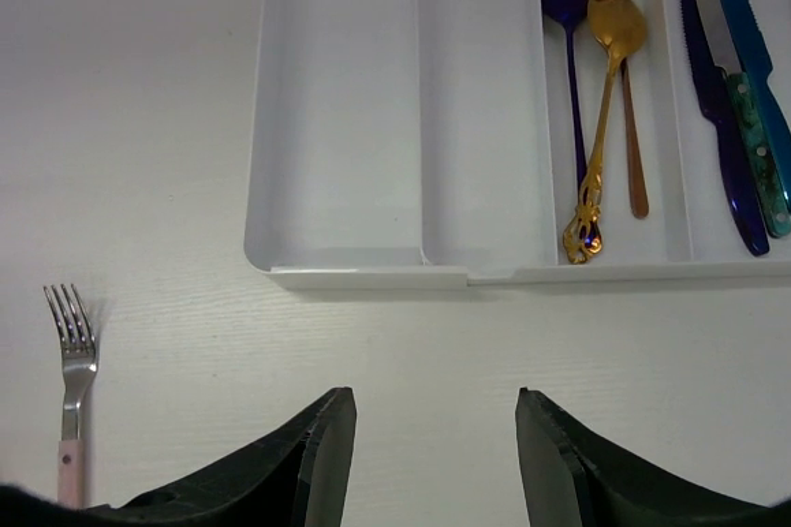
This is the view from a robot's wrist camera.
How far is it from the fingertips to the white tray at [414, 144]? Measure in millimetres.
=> About 259 millimetres from the white tray at [414, 144].
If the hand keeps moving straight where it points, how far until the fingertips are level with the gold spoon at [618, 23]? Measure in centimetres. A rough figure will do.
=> I'd say 30 centimetres.
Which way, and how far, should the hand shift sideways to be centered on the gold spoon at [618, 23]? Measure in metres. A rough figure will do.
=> For the gold spoon at [618, 23]: 0.12 metres right.
